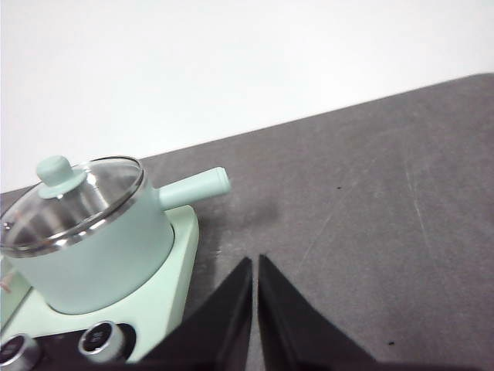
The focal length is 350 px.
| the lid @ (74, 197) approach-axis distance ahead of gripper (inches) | 8.6 |
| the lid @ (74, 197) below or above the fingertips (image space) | above |
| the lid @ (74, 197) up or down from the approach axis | down |
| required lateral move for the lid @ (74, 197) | left |
